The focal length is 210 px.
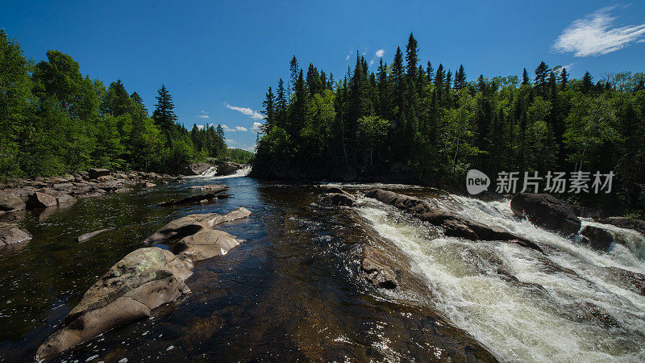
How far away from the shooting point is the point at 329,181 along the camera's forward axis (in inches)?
1688

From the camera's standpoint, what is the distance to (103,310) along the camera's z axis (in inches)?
179

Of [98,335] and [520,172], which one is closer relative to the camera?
[98,335]

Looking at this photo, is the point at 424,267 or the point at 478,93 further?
the point at 478,93

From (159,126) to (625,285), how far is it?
79888 mm

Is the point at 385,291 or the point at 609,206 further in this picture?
the point at 609,206

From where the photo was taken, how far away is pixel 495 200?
27156 mm

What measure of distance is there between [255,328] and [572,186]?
1664 inches

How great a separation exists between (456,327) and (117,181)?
136ft

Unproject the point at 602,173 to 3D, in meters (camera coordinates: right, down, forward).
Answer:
(37.64, -1.14, 28.52)

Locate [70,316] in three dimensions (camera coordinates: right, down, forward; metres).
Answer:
(-5.17, 2.77, 4.36)

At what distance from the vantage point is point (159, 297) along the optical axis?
5367 mm

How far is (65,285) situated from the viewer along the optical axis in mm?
6098

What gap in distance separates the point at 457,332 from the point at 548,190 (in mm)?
39317

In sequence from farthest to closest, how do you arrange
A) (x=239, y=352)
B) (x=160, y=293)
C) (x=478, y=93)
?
1. (x=478, y=93)
2. (x=160, y=293)
3. (x=239, y=352)

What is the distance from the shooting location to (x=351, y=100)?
4575 centimetres

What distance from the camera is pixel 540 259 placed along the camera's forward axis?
867 centimetres

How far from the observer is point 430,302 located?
5.80 m

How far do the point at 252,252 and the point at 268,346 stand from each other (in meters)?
4.77

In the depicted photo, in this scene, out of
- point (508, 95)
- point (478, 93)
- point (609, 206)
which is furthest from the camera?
point (508, 95)

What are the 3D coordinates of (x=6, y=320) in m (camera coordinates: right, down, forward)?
(-7.00, 3.08, 4.70)

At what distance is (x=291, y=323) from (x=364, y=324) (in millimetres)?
1594

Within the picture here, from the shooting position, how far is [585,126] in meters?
29.0
